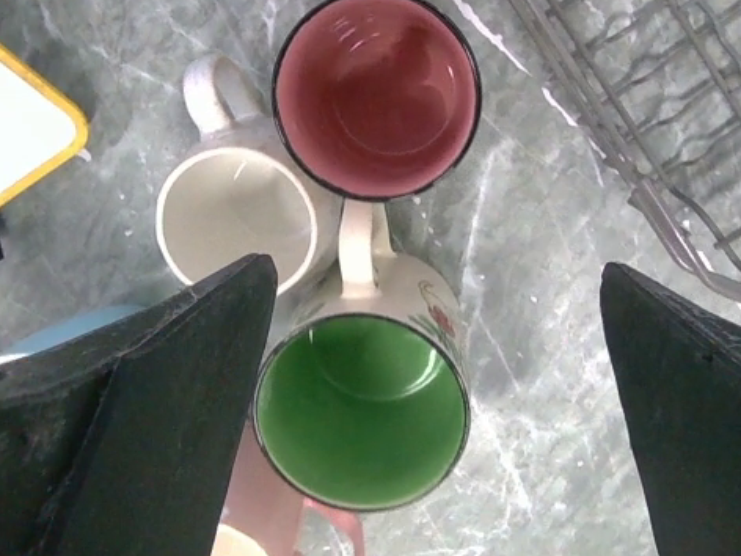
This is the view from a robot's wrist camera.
Query: Does the pale pink cup near (262, 508) sit on the left-hand side of the gripper in this picture? Format: JSON
Result: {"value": true}
Query: Is the separation between the dark pink-red cup near (374, 77) and the tool tip below 4 inches? Format: JSON
Result: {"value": false}
